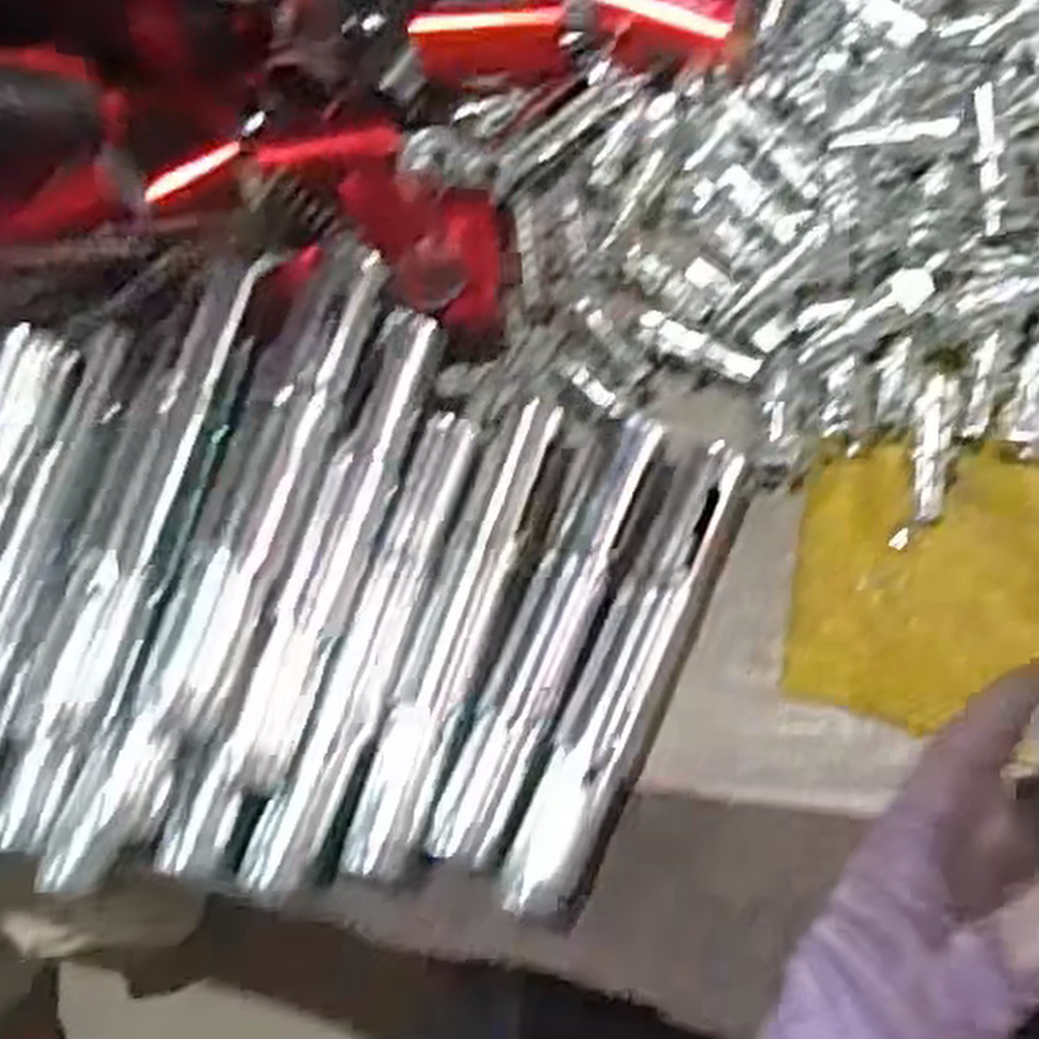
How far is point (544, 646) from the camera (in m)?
0.384
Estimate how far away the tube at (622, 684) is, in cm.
38.7
